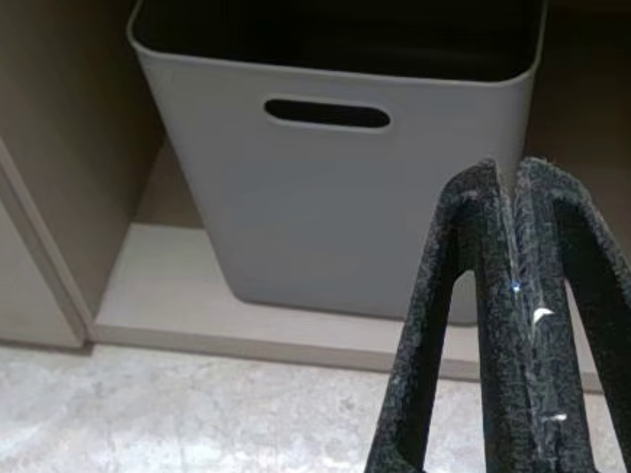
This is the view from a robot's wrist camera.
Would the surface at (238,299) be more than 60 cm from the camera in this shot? Yes
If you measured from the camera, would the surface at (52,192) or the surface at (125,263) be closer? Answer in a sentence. It's the surface at (52,192).
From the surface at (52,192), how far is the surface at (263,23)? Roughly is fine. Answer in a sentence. The distance is about 24 cm.
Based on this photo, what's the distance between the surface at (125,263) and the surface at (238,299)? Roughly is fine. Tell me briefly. About 11 cm.
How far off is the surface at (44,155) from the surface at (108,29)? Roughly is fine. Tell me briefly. Roughly 13 cm in a straight line.
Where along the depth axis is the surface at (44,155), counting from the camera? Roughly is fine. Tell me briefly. 69 cm from the camera.
